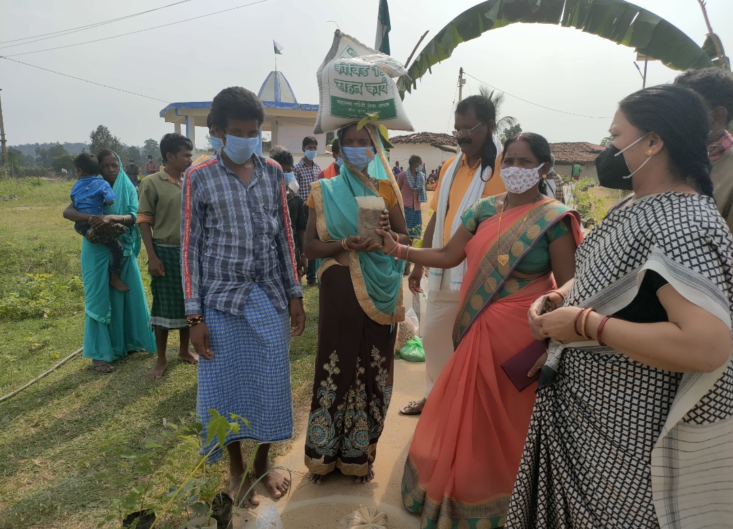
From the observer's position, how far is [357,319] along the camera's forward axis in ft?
8.86

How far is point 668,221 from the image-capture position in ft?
4.62

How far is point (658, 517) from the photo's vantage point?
149cm

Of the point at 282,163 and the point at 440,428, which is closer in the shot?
the point at 440,428

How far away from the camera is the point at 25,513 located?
2.54 meters

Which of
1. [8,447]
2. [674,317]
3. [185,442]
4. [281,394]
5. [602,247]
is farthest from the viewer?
[8,447]

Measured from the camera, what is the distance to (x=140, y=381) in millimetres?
4227

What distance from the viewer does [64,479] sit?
2857 millimetres

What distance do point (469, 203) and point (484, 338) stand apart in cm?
118

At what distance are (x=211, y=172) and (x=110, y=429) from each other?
2.21 m

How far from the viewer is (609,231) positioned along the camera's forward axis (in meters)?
1.63

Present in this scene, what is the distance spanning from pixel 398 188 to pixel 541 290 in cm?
106

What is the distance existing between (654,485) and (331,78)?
7.85 feet

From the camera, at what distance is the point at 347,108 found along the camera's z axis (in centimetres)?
268

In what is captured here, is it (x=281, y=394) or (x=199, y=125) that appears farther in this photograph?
(x=199, y=125)

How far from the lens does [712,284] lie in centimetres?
131

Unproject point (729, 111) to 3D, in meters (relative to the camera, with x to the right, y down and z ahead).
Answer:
(1.88, -0.79, 2.46)

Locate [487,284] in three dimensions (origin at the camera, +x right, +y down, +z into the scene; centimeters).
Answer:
(62, 10, 242)

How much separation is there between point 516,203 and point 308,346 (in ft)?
10.4

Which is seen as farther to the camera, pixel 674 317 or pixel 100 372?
pixel 100 372

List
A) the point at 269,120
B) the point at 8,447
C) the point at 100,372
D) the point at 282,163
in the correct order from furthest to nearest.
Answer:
the point at 269,120
the point at 282,163
the point at 100,372
the point at 8,447

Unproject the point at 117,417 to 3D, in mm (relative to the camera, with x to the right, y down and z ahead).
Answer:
(-1905, 1170, 3637)

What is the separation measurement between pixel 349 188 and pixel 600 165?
4.66 ft
